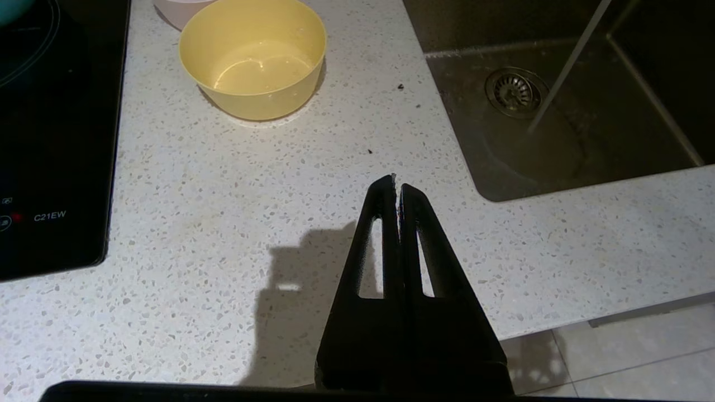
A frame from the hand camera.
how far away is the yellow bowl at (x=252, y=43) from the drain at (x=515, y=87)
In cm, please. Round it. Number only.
49
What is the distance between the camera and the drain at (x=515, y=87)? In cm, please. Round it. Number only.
65
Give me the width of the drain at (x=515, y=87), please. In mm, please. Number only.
100
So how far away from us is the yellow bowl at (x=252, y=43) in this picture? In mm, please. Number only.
339
